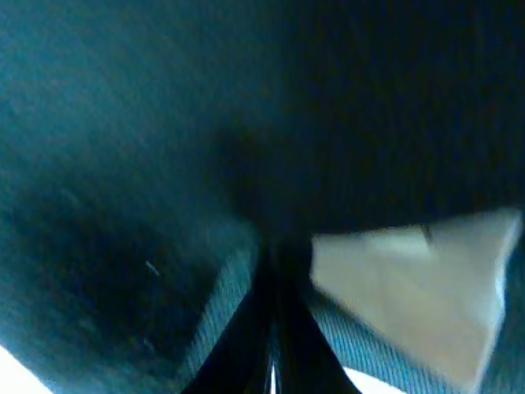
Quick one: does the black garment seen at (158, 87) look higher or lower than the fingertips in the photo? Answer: higher
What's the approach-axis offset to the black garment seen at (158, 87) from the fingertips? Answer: 4.0 cm
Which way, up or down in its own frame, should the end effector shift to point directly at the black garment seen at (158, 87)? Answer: up
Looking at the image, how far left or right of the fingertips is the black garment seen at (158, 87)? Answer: left 3.0 cm
